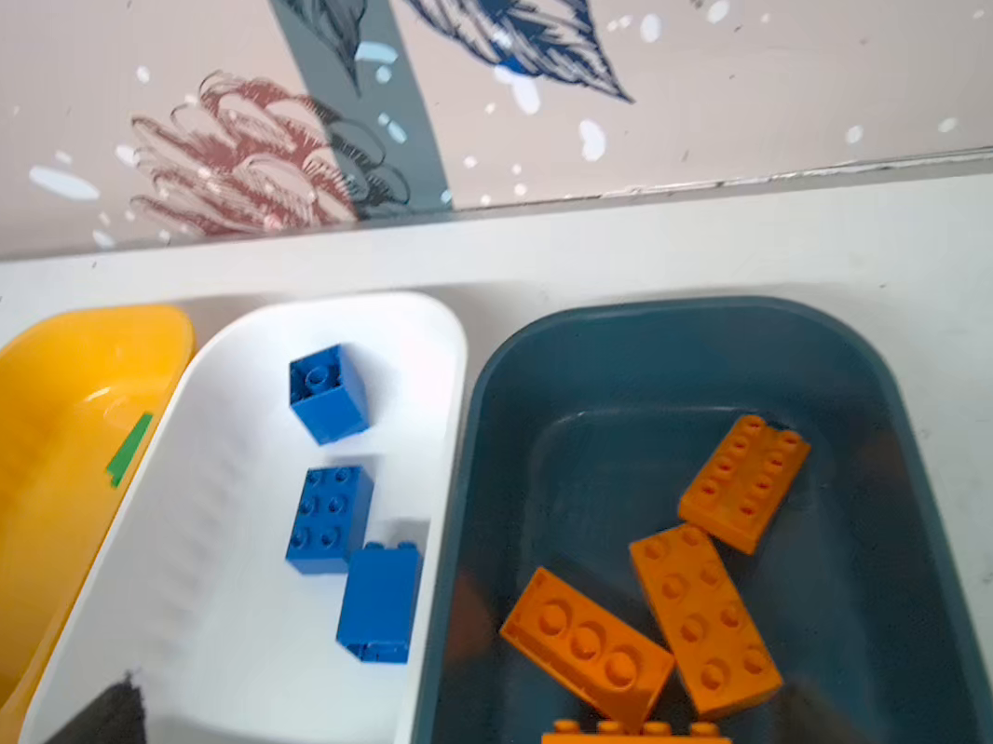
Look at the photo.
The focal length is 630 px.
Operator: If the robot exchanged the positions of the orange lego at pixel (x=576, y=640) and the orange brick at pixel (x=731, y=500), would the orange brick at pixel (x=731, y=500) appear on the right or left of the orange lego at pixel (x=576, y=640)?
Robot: left
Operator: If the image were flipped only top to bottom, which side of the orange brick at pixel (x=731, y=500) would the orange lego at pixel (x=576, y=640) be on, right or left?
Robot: left
